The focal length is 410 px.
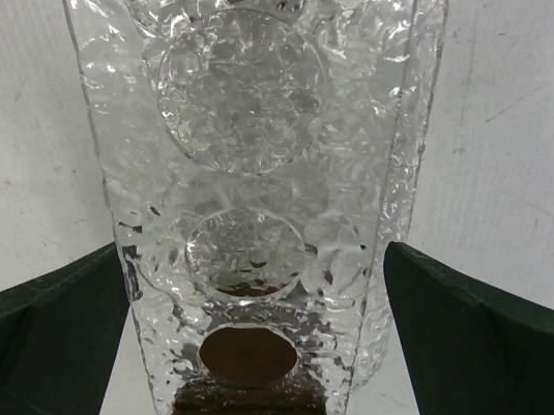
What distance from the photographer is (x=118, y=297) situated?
5.15 inches

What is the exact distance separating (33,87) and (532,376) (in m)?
0.190

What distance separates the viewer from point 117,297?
0.130 m

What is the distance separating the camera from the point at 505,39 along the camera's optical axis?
0.155m

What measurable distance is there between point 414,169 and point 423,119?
2.3cm

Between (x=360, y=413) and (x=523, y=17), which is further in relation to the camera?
(x=360, y=413)

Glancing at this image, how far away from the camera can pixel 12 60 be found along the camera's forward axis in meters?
0.159

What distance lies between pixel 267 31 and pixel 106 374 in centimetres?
10.7

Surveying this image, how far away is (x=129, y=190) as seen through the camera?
10.6cm

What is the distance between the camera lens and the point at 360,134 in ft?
0.330

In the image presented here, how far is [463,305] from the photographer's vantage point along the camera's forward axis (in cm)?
9.2

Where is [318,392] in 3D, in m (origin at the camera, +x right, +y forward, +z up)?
(0.015, 0.152, -0.069)

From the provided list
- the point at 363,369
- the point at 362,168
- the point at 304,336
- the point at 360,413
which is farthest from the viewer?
the point at 360,413

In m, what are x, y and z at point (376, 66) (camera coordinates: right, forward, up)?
(0.023, 0.093, 0.032)

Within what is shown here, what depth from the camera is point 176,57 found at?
0.091 metres

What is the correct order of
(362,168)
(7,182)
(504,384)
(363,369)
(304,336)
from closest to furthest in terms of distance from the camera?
(504,384) < (362,168) < (304,336) < (7,182) < (363,369)

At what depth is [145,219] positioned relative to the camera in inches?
4.36

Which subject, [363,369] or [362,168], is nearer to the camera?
[362,168]

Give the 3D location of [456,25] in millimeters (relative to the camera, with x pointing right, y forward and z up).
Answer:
(67, 152, 68)

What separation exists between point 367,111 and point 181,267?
6.8 cm

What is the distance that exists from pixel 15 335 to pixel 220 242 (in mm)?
53

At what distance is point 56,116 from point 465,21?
0.556 feet

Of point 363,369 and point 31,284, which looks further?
point 363,369
